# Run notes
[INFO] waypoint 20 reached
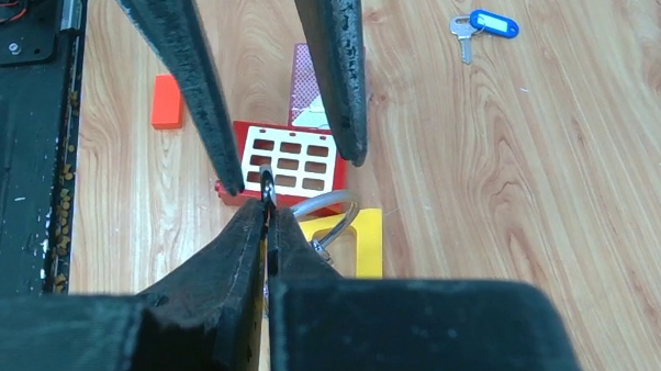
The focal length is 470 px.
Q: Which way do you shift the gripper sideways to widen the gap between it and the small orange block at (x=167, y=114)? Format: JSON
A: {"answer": "right"}
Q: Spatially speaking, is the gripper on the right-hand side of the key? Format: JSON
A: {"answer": false}
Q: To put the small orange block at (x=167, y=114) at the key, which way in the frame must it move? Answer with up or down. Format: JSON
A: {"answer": "up"}
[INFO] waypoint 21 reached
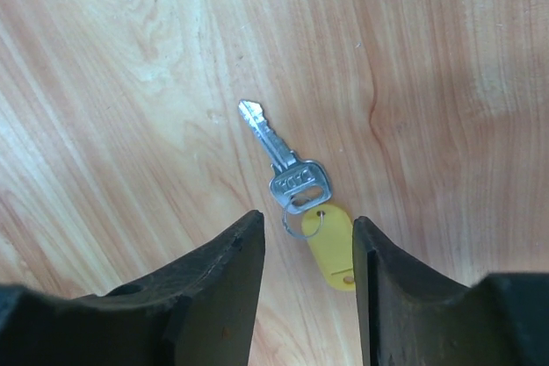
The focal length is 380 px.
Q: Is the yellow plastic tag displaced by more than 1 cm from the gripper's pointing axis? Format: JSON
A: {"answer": true}
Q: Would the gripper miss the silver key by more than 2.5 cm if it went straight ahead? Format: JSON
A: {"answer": false}
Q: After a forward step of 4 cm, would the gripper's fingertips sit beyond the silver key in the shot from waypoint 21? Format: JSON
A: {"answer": true}
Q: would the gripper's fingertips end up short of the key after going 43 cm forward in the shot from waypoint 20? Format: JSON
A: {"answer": false}
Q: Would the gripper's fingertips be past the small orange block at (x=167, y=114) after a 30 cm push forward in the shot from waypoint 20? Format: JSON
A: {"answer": true}
